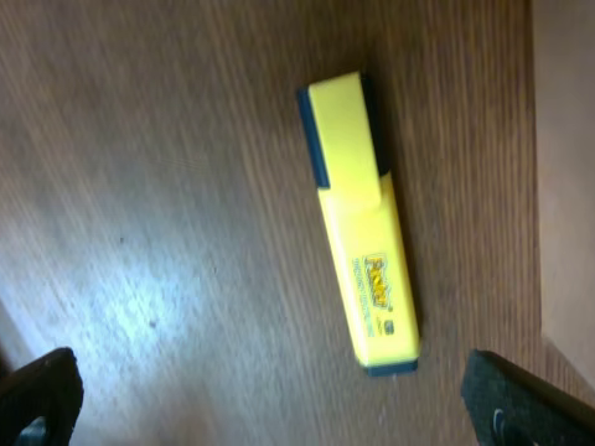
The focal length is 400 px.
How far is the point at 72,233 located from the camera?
16.0cm

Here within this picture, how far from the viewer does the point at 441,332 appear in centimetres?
17.2

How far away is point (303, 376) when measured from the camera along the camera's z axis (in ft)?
0.600

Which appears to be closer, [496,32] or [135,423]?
[496,32]

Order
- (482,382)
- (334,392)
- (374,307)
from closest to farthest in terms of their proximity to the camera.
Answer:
1. (482,382)
2. (374,307)
3. (334,392)

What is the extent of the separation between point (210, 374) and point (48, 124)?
0.126 m

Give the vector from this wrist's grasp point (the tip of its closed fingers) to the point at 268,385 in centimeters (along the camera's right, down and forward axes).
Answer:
(-0.8, 4.1, 9.1)

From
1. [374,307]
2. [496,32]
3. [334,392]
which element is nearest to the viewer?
[496,32]

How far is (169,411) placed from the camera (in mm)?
194

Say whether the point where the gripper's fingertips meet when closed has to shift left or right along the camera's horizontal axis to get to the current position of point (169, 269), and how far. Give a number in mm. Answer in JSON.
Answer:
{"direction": "left", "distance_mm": 48}

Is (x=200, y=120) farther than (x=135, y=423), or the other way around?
(x=135, y=423)

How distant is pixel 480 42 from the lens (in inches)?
5.15

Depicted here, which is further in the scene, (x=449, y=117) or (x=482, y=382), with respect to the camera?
(x=449, y=117)

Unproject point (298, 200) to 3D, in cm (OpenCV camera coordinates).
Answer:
(0.0, -0.9, 15.2)

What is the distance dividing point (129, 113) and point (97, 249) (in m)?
0.059

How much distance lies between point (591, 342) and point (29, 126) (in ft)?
0.738

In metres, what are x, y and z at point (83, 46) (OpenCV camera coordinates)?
(-0.074, -0.061, 0.134)

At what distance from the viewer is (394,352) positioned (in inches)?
6.26

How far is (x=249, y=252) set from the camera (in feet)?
0.528

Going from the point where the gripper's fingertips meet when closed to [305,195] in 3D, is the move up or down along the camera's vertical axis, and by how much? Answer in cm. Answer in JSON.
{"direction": "up", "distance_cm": 4.5}

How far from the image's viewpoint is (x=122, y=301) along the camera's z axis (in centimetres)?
17.2

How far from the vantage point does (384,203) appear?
0.136 metres

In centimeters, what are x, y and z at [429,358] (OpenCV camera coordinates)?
(5.7, 5.9, 17.7)

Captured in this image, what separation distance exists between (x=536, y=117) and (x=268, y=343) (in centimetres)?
13.4

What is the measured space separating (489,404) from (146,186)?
5.09 inches

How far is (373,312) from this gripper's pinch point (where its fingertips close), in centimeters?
6.7

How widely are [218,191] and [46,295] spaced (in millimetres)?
95
